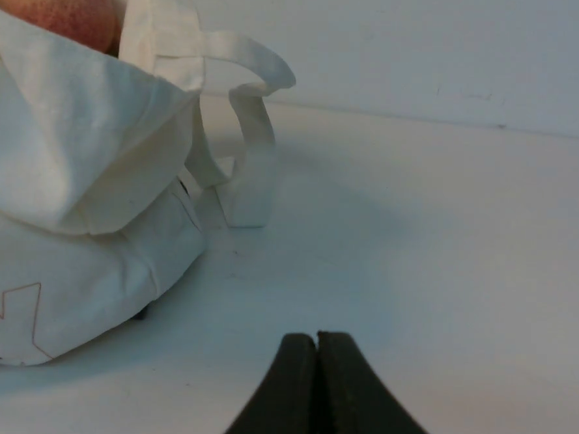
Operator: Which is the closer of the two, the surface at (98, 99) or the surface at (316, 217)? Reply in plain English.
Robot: Between the surface at (316, 217) and the surface at (98, 99), the nearer to the camera turns out to be the surface at (98, 99).
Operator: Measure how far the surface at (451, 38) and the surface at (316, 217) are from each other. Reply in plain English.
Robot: The surface at (451, 38) and the surface at (316, 217) are 23.5cm apart.
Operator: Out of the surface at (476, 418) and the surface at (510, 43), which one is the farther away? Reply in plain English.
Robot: Of the surface at (476, 418) and the surface at (510, 43), the one with the larger depth is the surface at (510, 43).
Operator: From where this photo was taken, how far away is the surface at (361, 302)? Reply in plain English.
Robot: The surface at (361, 302) sits 34.8cm from the camera.
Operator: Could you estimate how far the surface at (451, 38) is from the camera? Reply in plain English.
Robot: The z-distance from the camera to the surface at (451, 38) is 53.1cm.
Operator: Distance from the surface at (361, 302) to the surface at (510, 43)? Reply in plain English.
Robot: A string stretched from the surface at (510, 43) to the surface at (361, 302) would measure 31.3cm.
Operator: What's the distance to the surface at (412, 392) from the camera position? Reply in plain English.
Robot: The camera depth at the surface at (412, 392) is 29.9cm.
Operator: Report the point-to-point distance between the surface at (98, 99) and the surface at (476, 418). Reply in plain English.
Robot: The segment joining the surface at (98, 99) and the surface at (476, 418) has a length of 22.8cm.
